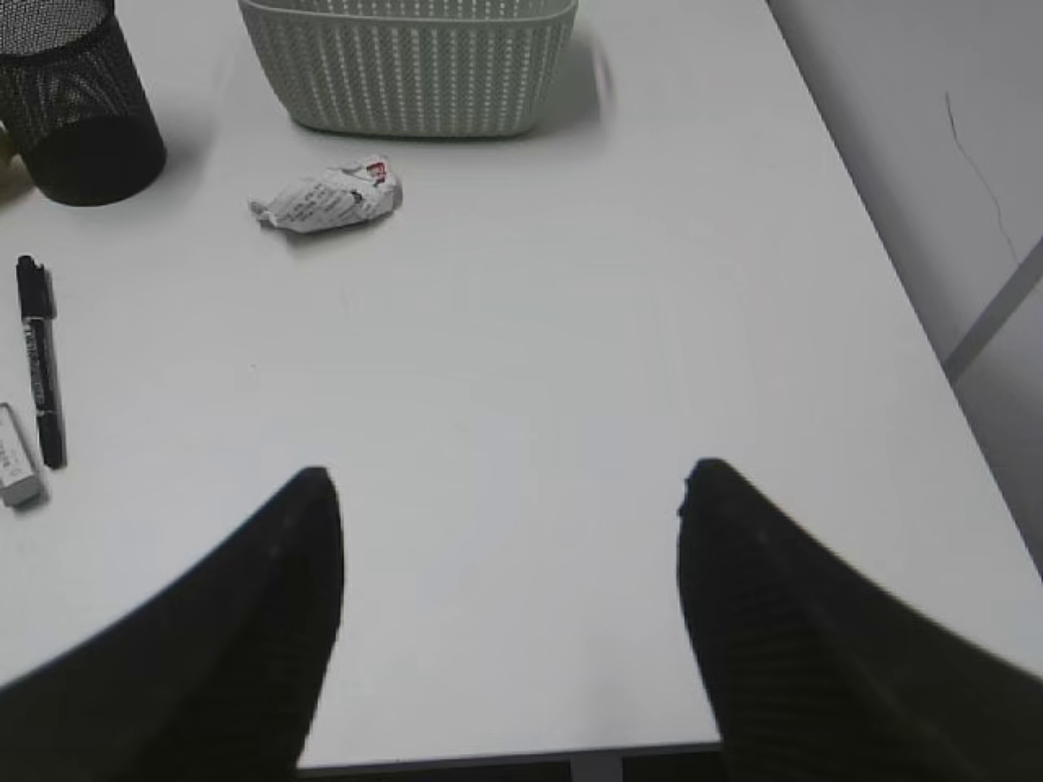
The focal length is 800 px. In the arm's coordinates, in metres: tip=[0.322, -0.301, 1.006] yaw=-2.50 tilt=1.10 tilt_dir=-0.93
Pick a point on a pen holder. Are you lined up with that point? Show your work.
Pen holder: pixel (77, 118)
Going straight down, the gripper lands: below the image
Offset right in the image ≈ -0.229 m
Offset up in the image ≈ 0.321 m
Image right, in the arm's axes = (cos(yaw), sin(yaw)) = (cos(-2.50), sin(-2.50)) = (-0.801, -0.598)
Image up, in the arm's axes = (-sin(yaw), cos(yaw)) = (0.598, -0.801)
Move = offset right · image right + offset up · image up = -0.229 · (-0.801, -0.598) + 0.321 · (0.598, -0.801) = (0.375, -0.120) m
Target = tip + move = (0.322, -0.301) + (0.375, -0.120) = (0.697, -0.421) m
Distance to move = √(0.375² + (-0.120)²) = 0.394 m
Lined up (within 0.02 m)? 0.394 ≥ 0.02, so no
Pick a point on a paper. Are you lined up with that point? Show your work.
Paper: pixel (360, 191)
Going straight down, the gripper lands: below the image
Offset right in the image ≈ -0.083 m
Offset up in the image ≈ 0.308 m
Image right, in the arm's axes = (cos(yaw), sin(yaw)) = (cos(-2.50), sin(-2.50)) = (-0.801, -0.598)
Image up, in the arm's axes = (-sin(yaw), cos(yaw)) = (0.598, -0.801)
Move = offset right · image right + offset up · image up = -0.083 · (-0.801, -0.598) + 0.308 · (0.598, -0.801) = (0.251, -0.197) m
Target = tip + move = (0.322, -0.301) + (0.251, -0.197) = (0.573, -0.498) m
Distance to move = √(0.251² + (-0.197)²) = 0.319 m
Lined up (within 0.02 m)? 0.319 ≥ 0.02, so no
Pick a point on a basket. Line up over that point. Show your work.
Basket: pixel (435, 69)
Going straight down, the gripper lands: below the image
Offset right in the image ≈ -0.041 m
Offset up in the image ≈ 0.369 m
Image right, in the arm's axes = (cos(yaw), sin(yaw)) = (cos(-2.50), sin(-2.50)) = (-0.801, -0.598)
Image up, in the arm's axes = (-sin(yaw), cos(yaw)) = (0.598, -0.801)
Move = offset right · image right + offset up · image up = -0.041 · (-0.801, -0.598) + 0.369 · (0.598, -0.801) = (0.254, -0.271) m
Target = tip + move = (0.322, -0.301) + (0.254, -0.271) = (0.576, -0.572) m
Distance to move = √(0.254² + (-0.271)²) = 0.371 m
Lined up before the move (within 0.02 m)? 0.371 ≥ 0.02, so no
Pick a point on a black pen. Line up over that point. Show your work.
Black pen: pixel (35, 292)
Going straight down, the gripper lands: below the image
Offset right in the image ≈ -0.244 m
Offset up in the image ≈ 0.238 m
Image right, in the arm's axes = (cos(yaw), sin(yaw)) = (cos(-2.50), sin(-2.50)) = (-0.801, -0.598)
Image up, in the arm's axes = (-sin(yaw), cos(yaw)) = (0.598, -0.801)
Move = offset right · image right + offset up · image up = -0.244 · (-0.801, -0.598) + 0.238 · (0.598, -0.801) = (0.338, -0.045) m
Target = tip + move = (0.322, -0.301) + (0.338, -0.045) = (0.660, -0.346) m
Distance to move = √(0.338² + (-0.045)²) = 0.341 m
Lined up before the move (within 0.02 m)? 0.341 ≥ 0.02, so no
